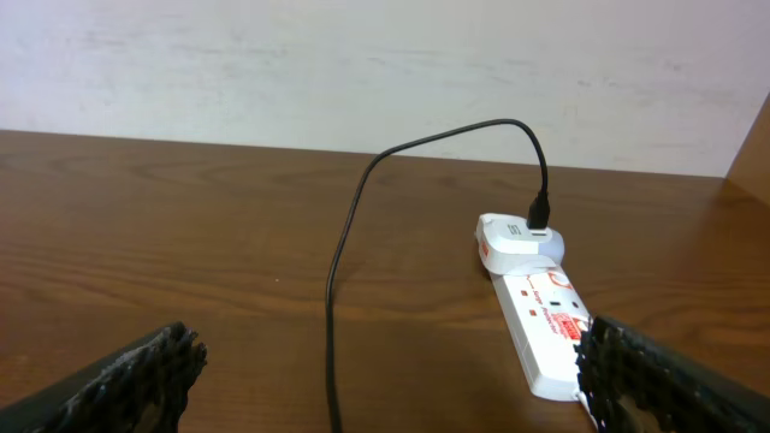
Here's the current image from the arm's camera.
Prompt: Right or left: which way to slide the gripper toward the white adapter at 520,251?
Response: Right!

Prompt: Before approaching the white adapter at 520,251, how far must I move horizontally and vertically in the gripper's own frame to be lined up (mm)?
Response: Shift 115 millimetres right and 94 millimetres down.

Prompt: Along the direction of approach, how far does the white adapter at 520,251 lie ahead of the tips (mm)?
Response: Looks like 215 millimetres.

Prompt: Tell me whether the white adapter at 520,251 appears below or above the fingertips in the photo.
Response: The white adapter at 520,251 appears above the fingertips in the photo.

